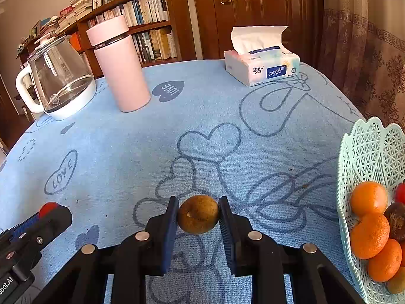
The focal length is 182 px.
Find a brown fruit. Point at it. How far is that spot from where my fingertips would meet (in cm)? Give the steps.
Where the fingertips would meet: at (199, 206), depth ≈ 12.9 cm
Brown fruit: at (198, 214), depth ≈ 11.0 cm
Forward = object depth − fingertip depth = 11.0 − 12.9 = -1.9 cm
Right of the fingertips ≈ 0.0 cm
Down from the fingertips ≈ 0.0 cm
Total distance = √(forward² + right² + down²) = √((-1.9)² + 0.0² + 0.0²) = 1.9 cm
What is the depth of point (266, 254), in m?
0.064
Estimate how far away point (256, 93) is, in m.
0.269
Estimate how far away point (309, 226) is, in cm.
13.0
